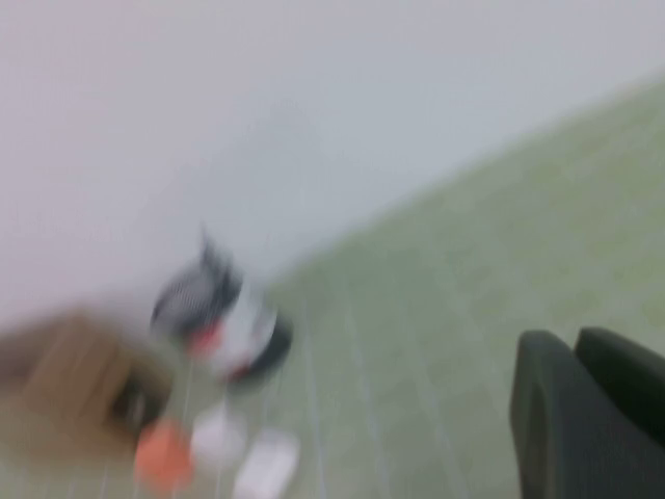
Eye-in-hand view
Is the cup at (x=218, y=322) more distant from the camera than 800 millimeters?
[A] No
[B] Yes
A
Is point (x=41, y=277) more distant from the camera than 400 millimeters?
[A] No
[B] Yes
B
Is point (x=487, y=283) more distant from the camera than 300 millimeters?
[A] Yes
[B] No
A
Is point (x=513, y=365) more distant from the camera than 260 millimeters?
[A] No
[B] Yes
B
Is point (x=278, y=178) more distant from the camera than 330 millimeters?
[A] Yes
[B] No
A
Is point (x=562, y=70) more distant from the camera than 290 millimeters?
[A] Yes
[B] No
A
